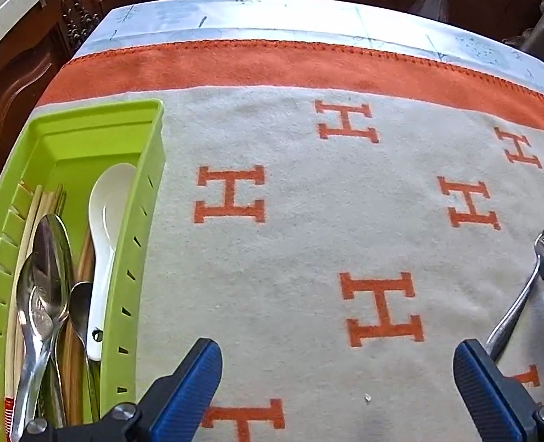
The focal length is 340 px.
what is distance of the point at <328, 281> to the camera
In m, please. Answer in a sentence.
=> The distance from the camera to the point at <328, 281> is 0.194 m.
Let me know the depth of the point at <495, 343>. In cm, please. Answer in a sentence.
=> The range from the camera to the point at <495, 343> is 17.2 cm.
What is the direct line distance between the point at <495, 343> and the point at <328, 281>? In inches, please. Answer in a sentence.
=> The distance from the point at <495, 343> to the point at <328, 281> is 4.7 in.
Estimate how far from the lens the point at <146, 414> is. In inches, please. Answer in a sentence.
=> The distance from the camera to the point at <146, 414> is 2.9 in.
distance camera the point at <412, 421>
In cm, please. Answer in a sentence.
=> The z-distance from the camera to the point at <412, 421> is 15.3 cm.
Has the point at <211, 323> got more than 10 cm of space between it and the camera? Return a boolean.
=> True
